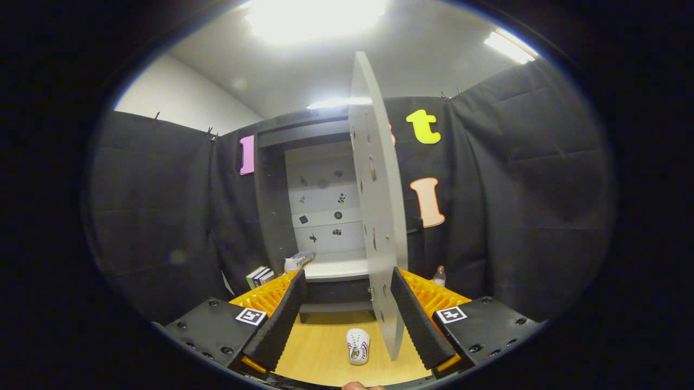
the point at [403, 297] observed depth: 0.109 m
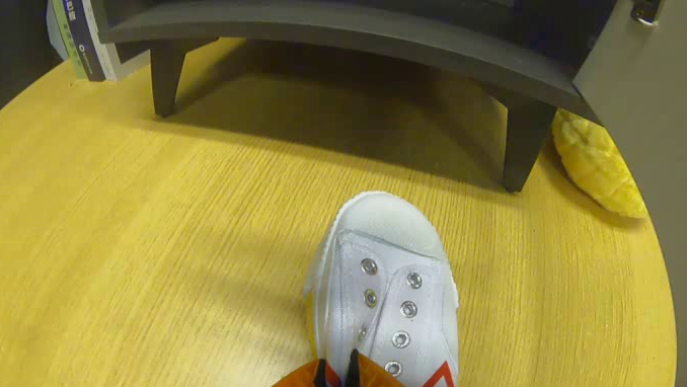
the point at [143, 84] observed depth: 0.344 m
